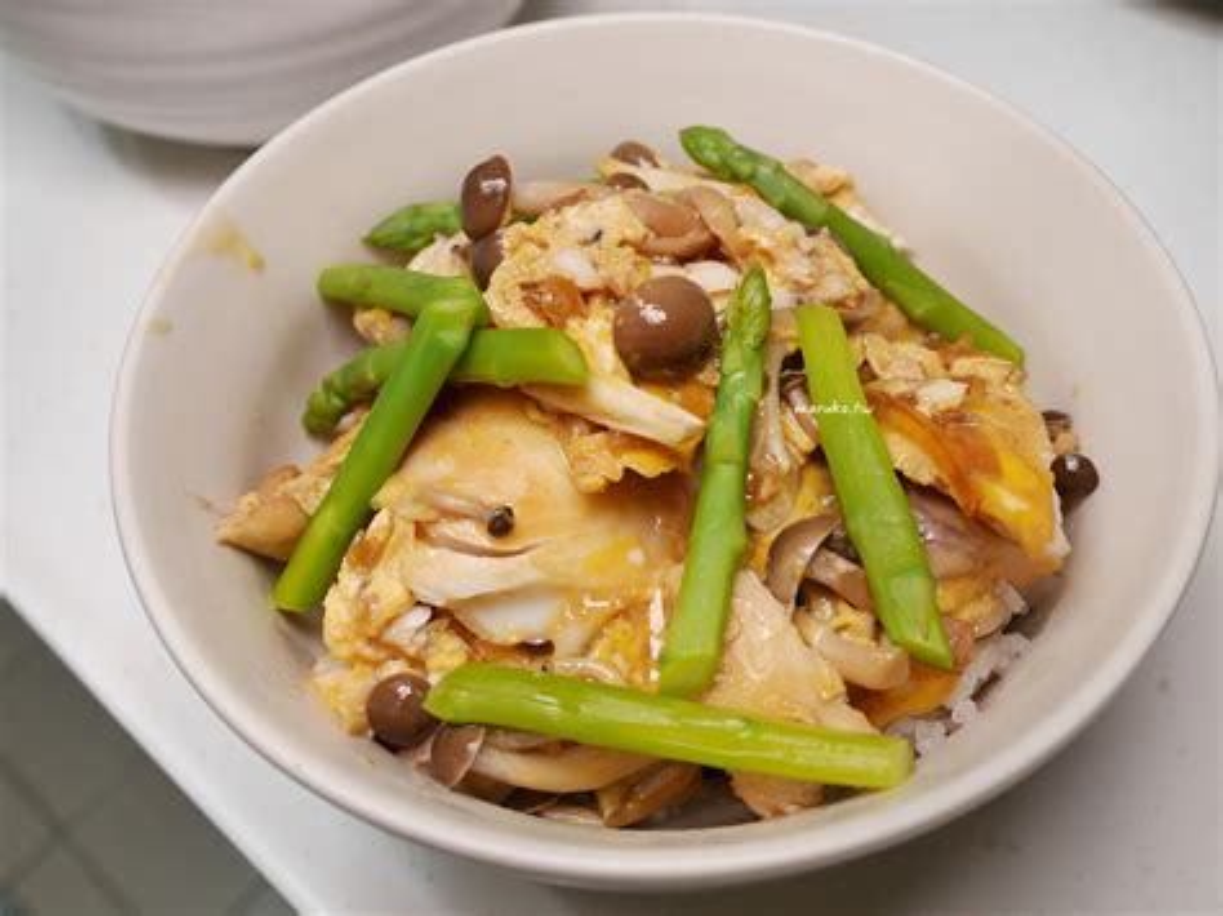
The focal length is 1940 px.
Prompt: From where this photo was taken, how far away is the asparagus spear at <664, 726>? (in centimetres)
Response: around 28.2 cm

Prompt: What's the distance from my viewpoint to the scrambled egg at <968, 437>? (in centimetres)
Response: around 31.0 cm

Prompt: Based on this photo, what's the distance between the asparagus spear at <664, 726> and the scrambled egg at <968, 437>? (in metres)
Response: around 0.071 m

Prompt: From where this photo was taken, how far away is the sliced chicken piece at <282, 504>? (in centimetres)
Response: around 32.4 cm

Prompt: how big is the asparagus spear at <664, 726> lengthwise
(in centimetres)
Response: around 7.1 cm

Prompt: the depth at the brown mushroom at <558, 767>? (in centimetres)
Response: around 29.7 cm

